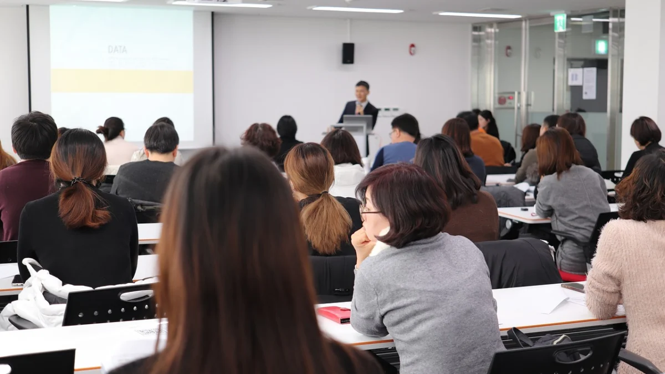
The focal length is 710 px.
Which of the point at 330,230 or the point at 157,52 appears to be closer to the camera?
the point at 330,230

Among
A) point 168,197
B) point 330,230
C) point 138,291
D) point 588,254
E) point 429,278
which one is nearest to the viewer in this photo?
point 168,197

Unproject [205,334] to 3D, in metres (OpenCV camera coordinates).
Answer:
(-0.16, 0.19, 0.89)

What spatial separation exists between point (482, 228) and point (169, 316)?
3021mm

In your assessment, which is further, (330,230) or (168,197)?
(330,230)

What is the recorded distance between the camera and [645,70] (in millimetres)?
7406

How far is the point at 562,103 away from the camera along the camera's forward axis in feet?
35.9

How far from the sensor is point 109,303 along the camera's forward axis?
8.23ft

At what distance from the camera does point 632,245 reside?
8.68 feet

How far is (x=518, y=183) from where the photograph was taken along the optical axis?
6895mm

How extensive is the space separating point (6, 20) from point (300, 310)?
1011 cm

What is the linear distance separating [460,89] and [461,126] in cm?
641

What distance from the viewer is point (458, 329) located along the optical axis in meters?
2.11

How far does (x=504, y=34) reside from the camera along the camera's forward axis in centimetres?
1208

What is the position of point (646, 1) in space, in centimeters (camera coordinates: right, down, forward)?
(325, -192, 734)

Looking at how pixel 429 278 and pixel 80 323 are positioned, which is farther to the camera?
pixel 80 323

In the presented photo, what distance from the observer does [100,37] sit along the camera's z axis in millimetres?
9891

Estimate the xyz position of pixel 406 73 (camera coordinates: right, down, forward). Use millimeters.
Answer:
(1277, -1952, 12250)

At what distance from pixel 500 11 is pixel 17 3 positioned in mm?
6848

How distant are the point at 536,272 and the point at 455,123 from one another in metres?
3.45

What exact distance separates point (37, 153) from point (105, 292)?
190 centimetres

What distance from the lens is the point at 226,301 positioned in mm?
884

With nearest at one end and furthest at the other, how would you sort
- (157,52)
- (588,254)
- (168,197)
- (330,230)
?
(168,197), (330,230), (588,254), (157,52)
